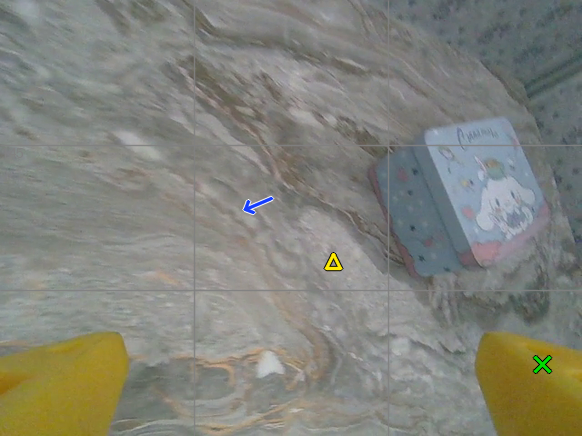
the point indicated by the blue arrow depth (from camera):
10.9 inches
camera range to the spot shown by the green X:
2.8 inches
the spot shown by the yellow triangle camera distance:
12.1 inches
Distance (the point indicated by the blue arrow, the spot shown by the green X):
9.0 inches
